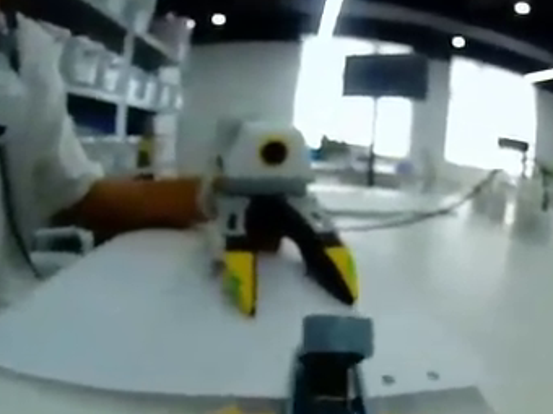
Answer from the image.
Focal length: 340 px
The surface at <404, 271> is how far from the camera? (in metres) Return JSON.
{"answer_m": 0.296}
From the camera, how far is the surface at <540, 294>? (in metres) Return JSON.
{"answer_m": 0.237}
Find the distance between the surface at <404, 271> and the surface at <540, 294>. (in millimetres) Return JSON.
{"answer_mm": 134}
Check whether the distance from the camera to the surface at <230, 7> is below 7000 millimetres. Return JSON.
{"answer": true}
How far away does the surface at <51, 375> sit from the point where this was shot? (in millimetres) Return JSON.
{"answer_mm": 136}
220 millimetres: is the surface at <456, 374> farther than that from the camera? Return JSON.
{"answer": false}
